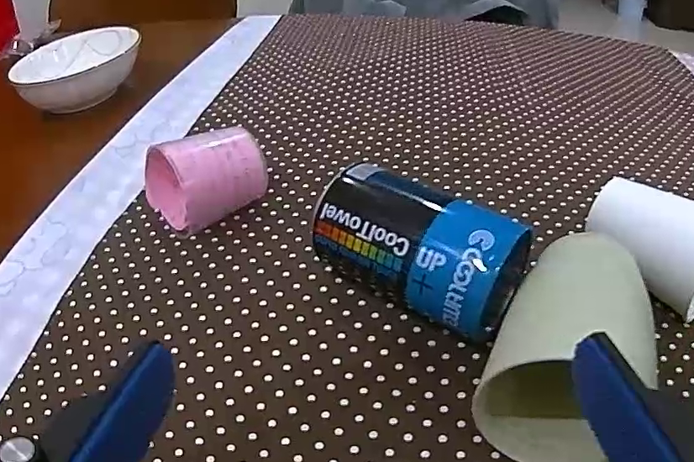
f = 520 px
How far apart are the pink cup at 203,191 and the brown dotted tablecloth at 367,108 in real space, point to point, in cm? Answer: 19.2 cm.
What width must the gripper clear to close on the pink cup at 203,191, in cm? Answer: 5.4 cm.
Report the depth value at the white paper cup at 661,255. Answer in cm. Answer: 25.1 cm.
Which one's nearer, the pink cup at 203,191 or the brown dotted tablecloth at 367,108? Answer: The pink cup.
